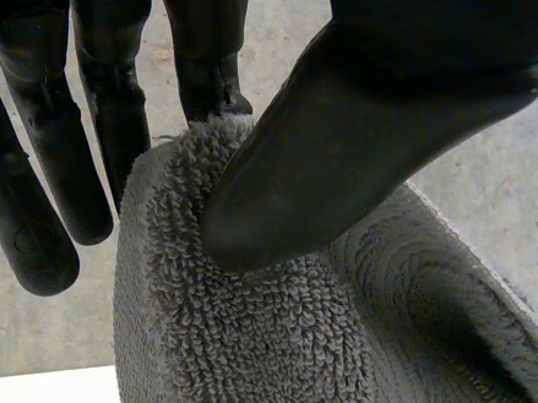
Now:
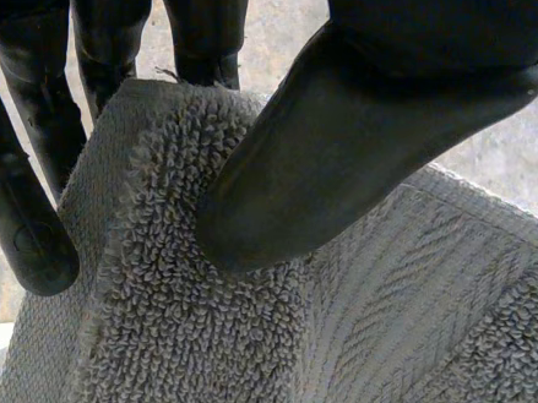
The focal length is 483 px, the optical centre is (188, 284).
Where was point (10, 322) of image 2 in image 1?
[26, 373]
